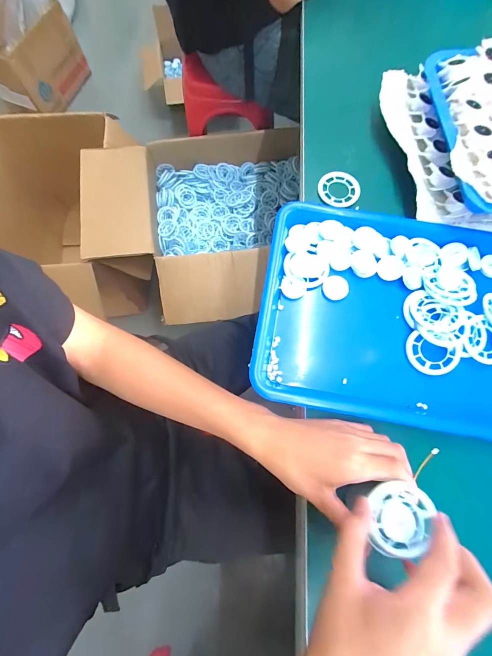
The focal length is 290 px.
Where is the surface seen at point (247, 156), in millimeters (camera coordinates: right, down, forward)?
(5, -524, 887)

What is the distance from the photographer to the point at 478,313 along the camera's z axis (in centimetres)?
34.9

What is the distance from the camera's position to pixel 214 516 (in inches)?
19.85

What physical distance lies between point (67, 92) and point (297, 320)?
71.30 inches

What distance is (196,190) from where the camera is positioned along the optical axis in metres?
0.91

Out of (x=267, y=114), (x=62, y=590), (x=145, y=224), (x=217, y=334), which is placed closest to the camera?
(x=62, y=590)

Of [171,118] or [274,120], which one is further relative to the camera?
[171,118]

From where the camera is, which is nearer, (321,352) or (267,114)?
(321,352)

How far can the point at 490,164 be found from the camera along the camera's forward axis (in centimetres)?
33.7

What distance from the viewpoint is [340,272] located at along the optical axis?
0.37 meters

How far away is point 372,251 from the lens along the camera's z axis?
37.4cm

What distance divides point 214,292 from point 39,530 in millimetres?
591

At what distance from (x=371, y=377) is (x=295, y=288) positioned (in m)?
0.14

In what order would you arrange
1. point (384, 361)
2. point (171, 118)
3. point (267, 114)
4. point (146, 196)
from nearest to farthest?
point (384, 361) → point (267, 114) → point (146, 196) → point (171, 118)

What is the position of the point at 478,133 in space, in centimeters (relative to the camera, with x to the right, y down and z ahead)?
(28.0, -23.3, 34.8)

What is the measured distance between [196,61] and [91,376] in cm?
88.1

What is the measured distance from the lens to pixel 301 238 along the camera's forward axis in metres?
0.38

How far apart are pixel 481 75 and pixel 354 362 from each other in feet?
1.33

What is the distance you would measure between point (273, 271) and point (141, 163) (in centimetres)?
75.2

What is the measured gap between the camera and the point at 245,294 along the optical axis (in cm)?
74.3

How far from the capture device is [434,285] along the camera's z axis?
357mm

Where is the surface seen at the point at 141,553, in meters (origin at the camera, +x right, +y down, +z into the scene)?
(-0.134, 0.288, 0.370)

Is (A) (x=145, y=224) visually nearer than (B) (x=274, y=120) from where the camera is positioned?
No
